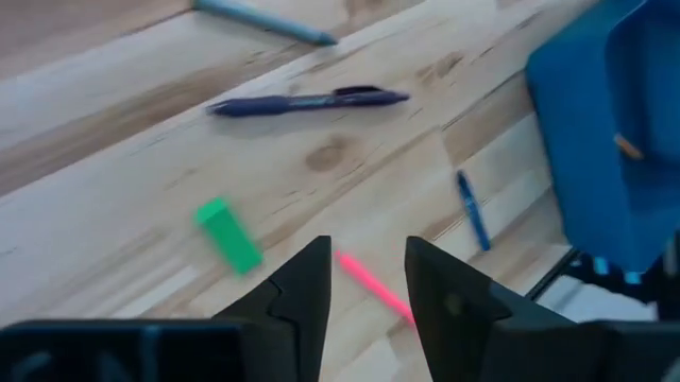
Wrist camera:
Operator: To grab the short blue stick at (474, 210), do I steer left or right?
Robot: right
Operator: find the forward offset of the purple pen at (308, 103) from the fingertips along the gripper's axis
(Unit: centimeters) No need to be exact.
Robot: 13 centimeters
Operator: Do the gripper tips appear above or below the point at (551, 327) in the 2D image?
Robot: above
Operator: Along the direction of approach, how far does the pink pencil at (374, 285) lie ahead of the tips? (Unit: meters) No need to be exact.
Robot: 0.13 meters
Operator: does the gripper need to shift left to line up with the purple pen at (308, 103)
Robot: yes
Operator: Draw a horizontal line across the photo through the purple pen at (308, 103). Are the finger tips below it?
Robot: yes
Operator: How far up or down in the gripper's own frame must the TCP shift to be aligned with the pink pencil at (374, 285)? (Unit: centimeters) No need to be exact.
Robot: 10 centimeters down
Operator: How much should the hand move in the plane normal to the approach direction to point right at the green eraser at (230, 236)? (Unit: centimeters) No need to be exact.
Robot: 8 centimeters to the left, 4 centimeters down
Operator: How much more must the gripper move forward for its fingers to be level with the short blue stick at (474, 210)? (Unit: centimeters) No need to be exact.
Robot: 19 centimeters
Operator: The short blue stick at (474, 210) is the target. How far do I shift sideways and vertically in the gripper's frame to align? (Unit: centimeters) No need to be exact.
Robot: 11 centimeters to the right, 7 centimeters down
